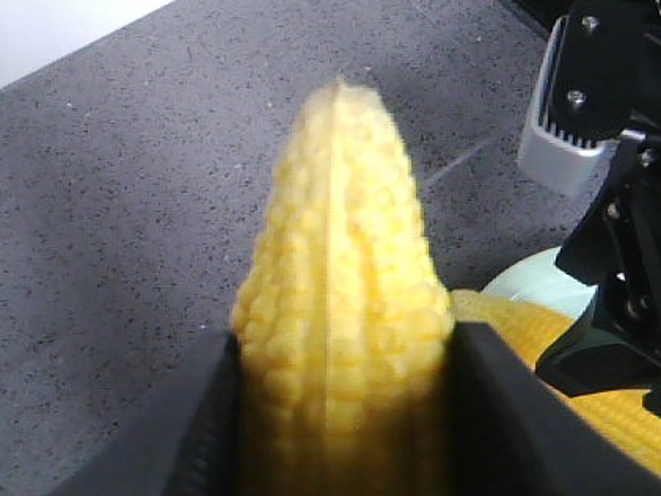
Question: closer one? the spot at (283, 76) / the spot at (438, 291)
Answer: the spot at (438, 291)

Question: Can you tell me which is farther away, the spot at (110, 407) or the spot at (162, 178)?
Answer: the spot at (162, 178)

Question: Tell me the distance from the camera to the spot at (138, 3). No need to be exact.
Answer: about 53 centimeters

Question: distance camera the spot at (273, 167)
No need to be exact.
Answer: about 49 centimeters

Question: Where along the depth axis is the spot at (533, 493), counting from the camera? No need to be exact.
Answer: about 8 centimeters

